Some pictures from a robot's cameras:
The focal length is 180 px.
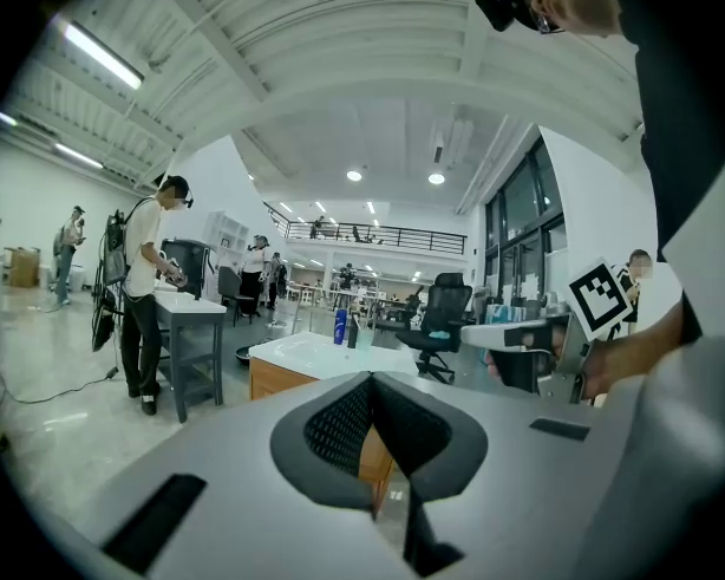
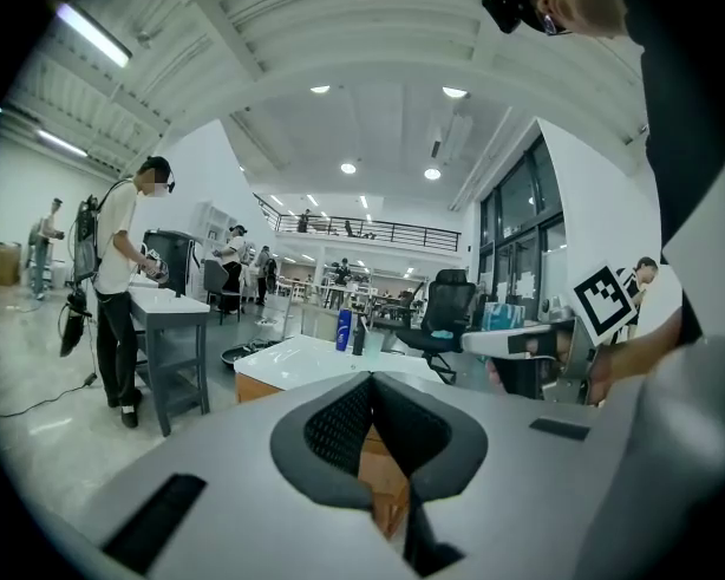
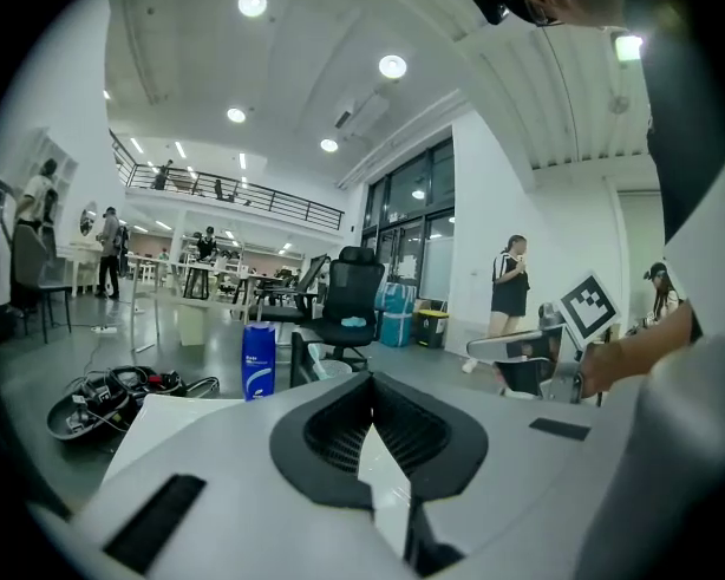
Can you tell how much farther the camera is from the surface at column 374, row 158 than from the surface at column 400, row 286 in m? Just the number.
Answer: 2.00
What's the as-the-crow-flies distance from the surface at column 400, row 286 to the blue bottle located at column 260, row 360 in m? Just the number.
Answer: 2.21
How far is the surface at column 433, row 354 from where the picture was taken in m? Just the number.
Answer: 2.14
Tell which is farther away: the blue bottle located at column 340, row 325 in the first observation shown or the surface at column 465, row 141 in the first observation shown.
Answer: surface at column 465, row 141 in the first observation shown
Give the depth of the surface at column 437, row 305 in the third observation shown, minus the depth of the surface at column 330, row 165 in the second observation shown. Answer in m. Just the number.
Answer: -2.37
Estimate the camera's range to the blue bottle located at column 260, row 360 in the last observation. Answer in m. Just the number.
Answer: 0.25
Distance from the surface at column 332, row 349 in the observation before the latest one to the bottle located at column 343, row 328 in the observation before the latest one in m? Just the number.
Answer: 0.10
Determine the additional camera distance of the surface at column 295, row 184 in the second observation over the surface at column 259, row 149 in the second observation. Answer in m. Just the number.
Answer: 1.56
